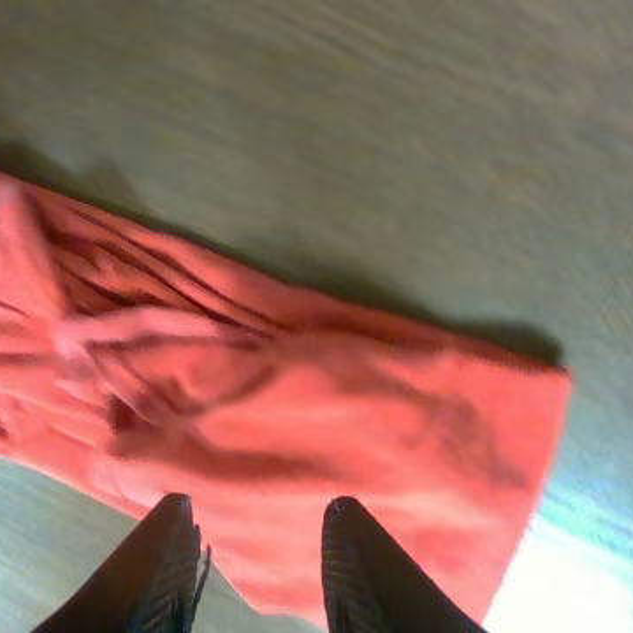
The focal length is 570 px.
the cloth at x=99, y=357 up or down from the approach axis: down
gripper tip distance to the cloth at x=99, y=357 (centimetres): 20
